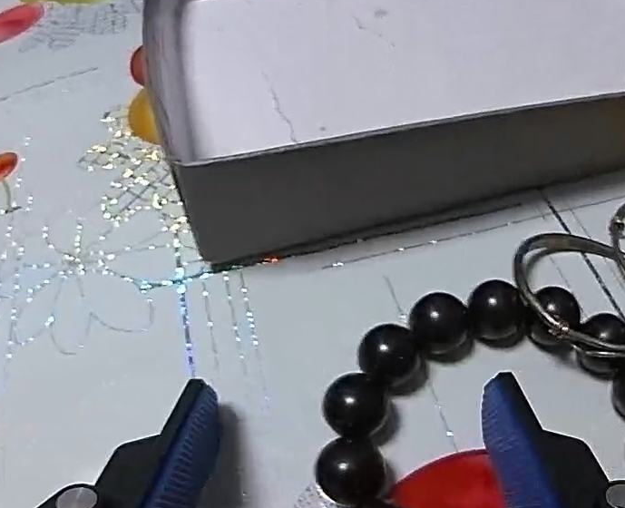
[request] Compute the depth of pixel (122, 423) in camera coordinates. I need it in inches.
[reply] 5.1 in
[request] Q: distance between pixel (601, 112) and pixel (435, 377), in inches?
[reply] 3.6 in
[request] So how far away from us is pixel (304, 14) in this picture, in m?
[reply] 0.250 m
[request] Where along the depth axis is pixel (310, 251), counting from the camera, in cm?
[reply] 15.8 cm
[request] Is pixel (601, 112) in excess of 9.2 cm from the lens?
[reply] yep
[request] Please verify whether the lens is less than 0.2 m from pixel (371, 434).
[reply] yep
